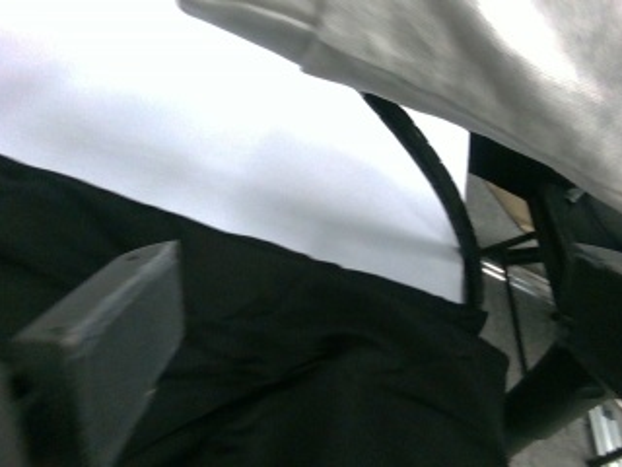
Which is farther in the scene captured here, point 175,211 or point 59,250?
point 175,211

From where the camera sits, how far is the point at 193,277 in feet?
0.554

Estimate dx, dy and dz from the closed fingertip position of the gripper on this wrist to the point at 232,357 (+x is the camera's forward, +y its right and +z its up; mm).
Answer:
(42, -44, -37)

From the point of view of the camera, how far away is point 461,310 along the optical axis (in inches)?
8.04

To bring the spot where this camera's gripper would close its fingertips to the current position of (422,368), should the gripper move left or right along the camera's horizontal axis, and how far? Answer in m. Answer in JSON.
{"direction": "right", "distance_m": 0.032}

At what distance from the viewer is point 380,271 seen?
20.6 centimetres

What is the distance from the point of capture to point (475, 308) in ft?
0.690

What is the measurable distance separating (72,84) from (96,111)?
0.022 metres

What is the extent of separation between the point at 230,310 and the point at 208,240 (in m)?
0.033

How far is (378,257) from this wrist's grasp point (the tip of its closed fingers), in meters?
0.100

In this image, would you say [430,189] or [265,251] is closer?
[265,251]

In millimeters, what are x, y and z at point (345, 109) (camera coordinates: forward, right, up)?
(286, 23, 84)

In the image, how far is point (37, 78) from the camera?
0.208 metres

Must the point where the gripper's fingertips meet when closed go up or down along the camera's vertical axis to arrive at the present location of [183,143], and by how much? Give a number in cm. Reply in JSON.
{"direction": "up", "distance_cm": 5.3}

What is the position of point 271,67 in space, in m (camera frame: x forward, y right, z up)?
(0.286, -0.026, 0.112)

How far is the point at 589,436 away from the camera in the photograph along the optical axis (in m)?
0.927

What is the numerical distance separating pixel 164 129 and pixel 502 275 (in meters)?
1.185

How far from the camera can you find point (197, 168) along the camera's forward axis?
20.7cm

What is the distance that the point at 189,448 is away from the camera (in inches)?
5.22

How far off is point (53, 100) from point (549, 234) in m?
0.822

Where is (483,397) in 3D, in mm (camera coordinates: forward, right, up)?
(179, 75, -72)

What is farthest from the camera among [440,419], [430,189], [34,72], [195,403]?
[430,189]

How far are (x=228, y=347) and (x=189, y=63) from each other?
0.592 feet

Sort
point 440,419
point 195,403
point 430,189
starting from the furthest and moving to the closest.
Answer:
point 430,189 → point 440,419 → point 195,403

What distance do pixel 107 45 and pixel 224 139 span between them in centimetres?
8.9

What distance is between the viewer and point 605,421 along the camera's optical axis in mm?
928
